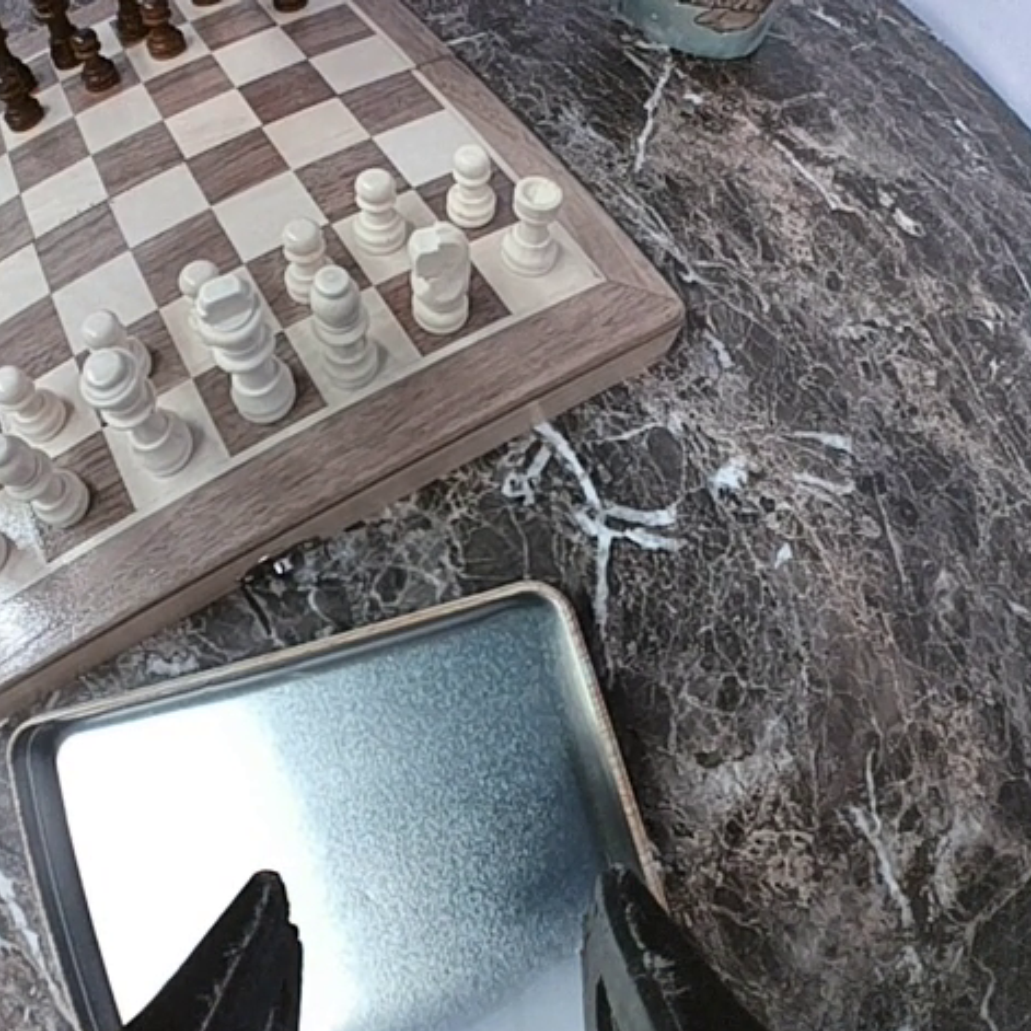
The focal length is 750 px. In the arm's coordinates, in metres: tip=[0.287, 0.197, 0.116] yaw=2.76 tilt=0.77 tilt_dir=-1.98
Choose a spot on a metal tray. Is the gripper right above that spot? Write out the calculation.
Metal tray: pixel (423, 767)
Going straight down, the gripper lands at: (433, 841)
Gap right in the picture ≈ -0.003 m
Gap up in the picture ≈ 0.021 m
Picture right, in the arm's axes = (cos(yaw), sin(yaw)) = (cos(2.76), sin(2.76)) = (-0.928, 0.372)
Picture up, in the arm's axes = (-sin(yaw), cos(yaw)) = (-0.372, -0.928)
Move = gap right * picture right + gap up * picture up = -0.003 * (-0.928, 0.372) + 0.021 * (-0.372, -0.928) = (-0.005, -0.021) m
New position = tip + move = (0.287, 0.197) + (-0.005, -0.021) = (0.282, 0.176) m
Distance to move = sqrt((-0.005)^2 + (-0.021)^2) = 0.022 m
Lined up (within 0.02 m)? 0.022 >= 0.02, so no
